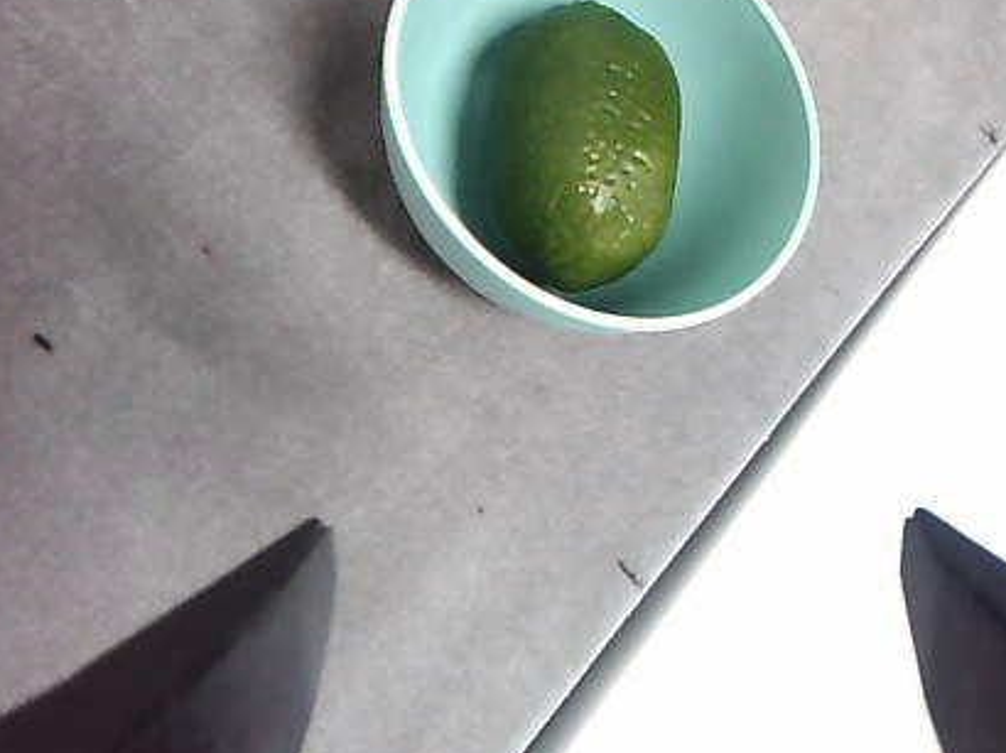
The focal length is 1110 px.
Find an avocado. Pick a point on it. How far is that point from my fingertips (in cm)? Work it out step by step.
Where the fingertips would meet: at (630, 546), depth: about 12.3 cm
Avocado: at (585, 145), depth: about 28.2 cm
Forward = object depth - fingertip depth = 28.2 - 12.3 = 15.9 cm
Right of the fingertips: about -1.0 cm
Down from the fingertips: about -6.3 cm
Total distance = sqrt(forward^2 + right^2 + down^2) = sqrt(15.9^2 + (-1.0)^2 + (-6.3)^2) = 17.1 cm
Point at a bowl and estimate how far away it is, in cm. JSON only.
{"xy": [742, 155], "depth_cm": 31.9}
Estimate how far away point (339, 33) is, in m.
0.316
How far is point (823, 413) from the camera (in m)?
0.349
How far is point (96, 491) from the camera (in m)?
0.256
